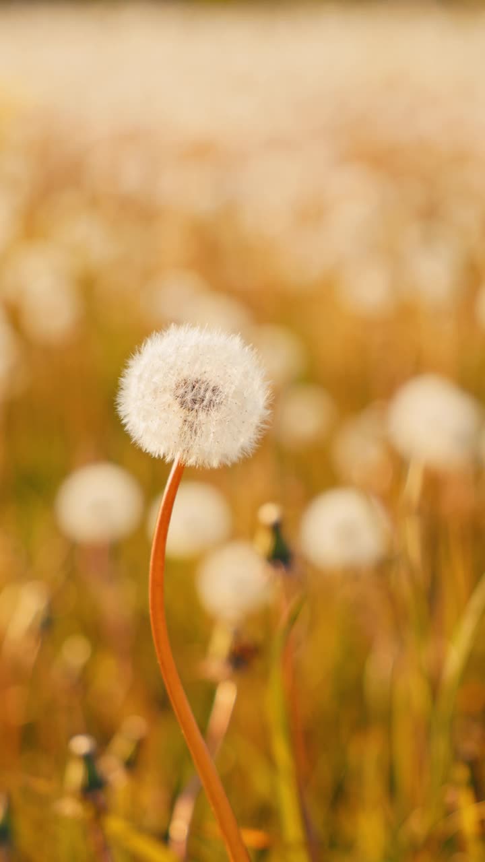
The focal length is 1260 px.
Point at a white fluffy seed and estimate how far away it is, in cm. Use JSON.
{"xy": [194, 396], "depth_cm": 34.1}
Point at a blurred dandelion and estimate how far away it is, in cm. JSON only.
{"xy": [435, 422], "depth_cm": 57.8}
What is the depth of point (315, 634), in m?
0.714
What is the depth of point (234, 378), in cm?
34.4
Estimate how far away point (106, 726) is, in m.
0.688
